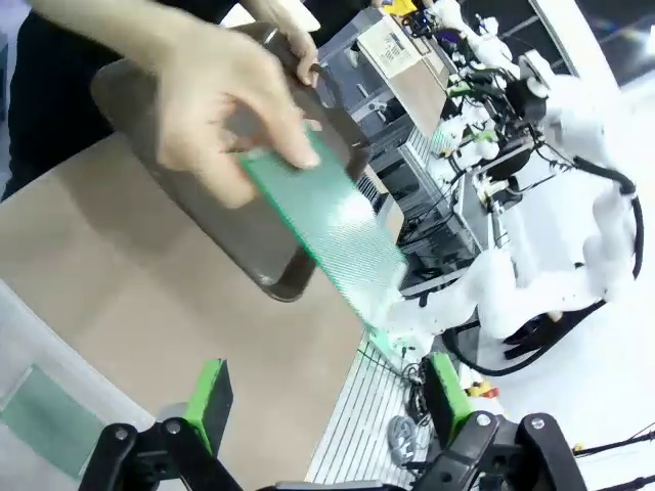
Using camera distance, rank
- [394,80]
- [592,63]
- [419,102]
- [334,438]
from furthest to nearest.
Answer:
[592,63], [419,102], [394,80], [334,438]

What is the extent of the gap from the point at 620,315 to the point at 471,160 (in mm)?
1887

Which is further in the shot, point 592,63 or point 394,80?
point 592,63

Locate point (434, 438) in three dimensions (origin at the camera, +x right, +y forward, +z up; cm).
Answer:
(34.0, 104.4, -60.3)

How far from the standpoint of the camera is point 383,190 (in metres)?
1.032

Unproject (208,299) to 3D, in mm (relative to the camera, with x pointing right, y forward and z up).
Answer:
(-178, 524, -73)

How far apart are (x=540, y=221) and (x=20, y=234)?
8.043 feet

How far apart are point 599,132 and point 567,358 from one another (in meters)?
2.559

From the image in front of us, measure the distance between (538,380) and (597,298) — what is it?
2.139 meters

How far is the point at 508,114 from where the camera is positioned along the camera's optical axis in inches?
22.22

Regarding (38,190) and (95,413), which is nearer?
(95,413)

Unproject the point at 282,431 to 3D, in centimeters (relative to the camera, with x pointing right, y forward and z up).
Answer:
(-7.1, 52.9, -28.4)

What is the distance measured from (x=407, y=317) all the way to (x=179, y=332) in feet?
2.274

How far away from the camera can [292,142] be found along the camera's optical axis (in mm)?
224

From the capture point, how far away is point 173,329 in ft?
1.519

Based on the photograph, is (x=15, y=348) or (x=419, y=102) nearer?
(x=15, y=348)

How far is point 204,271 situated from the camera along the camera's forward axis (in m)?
0.535

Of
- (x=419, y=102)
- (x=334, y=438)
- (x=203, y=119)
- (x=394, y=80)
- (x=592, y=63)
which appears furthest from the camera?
(x=592, y=63)

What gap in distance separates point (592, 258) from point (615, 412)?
76.75 inches

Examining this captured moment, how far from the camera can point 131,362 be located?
400 millimetres

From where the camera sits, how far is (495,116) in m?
0.569

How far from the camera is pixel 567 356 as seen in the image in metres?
2.396

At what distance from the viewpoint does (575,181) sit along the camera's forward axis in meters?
3.133
